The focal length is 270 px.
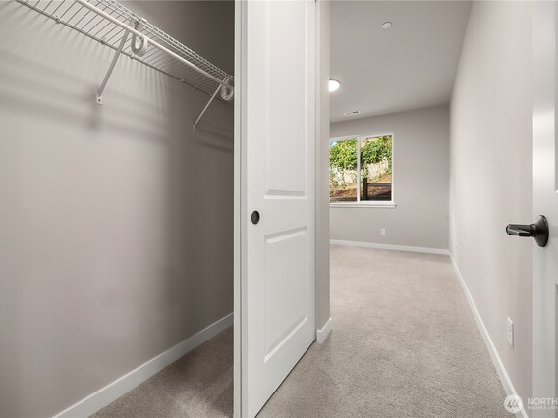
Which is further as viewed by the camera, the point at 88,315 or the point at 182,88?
the point at 182,88

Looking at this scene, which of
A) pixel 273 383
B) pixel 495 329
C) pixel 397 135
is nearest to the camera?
pixel 273 383

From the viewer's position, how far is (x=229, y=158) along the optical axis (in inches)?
79.7

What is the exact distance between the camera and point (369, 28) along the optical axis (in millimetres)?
2708

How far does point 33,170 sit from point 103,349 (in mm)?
827

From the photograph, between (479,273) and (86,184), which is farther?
(479,273)

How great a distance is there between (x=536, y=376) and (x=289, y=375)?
1113 mm

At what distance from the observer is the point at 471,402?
126 cm

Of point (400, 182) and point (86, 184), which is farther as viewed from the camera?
point (400, 182)

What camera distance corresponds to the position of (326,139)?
1933 millimetres

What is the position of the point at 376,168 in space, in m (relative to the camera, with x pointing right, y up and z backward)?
(2.04, 0.85, -5.68)

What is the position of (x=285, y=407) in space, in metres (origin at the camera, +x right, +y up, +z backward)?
(0.03, -0.90, -1.23)

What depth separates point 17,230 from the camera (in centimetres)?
99

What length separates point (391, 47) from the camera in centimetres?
304

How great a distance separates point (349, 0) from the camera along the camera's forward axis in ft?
7.63

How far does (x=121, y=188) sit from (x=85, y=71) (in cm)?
52

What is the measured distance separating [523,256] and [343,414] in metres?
1.02

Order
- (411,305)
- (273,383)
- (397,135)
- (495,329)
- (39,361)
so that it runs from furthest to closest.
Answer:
(397,135) > (411,305) > (495,329) > (273,383) > (39,361)

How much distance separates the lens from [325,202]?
1916mm

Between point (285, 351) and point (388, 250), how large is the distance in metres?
4.39

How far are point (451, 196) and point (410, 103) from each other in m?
1.79

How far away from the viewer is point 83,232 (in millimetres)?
1180

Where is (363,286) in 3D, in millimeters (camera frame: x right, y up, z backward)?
(954, -866, -3051)
